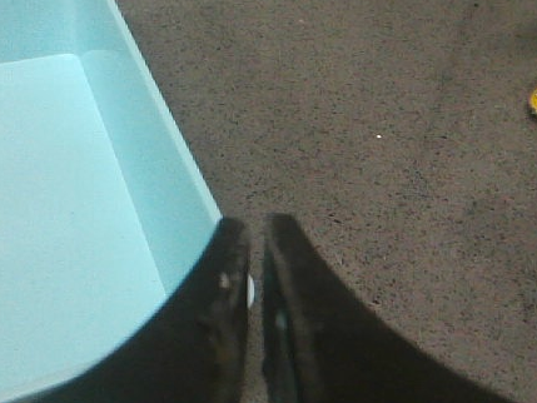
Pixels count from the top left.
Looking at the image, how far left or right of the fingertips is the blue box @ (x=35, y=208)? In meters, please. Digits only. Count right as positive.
-0.122

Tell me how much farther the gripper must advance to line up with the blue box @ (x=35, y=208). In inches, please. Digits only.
8.6

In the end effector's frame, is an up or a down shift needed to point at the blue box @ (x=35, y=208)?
down

